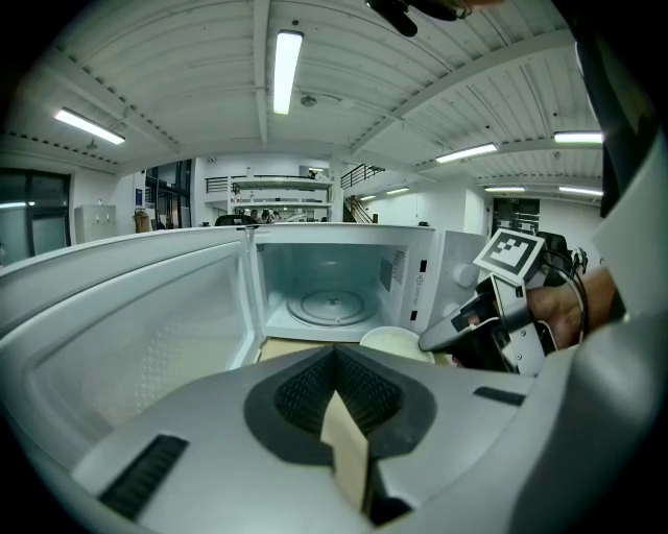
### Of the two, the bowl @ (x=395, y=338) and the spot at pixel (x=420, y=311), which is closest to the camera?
The bowl @ (x=395, y=338).

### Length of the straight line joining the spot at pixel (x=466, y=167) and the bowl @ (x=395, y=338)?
5.31 m.

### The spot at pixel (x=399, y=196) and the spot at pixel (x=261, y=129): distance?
4.80 m.

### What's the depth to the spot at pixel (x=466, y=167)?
3.06 m.

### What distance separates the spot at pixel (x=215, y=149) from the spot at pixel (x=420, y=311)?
4.05 m.

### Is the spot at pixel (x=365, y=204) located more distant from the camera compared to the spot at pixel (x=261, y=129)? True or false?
True.

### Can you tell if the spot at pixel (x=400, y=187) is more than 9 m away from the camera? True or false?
False.

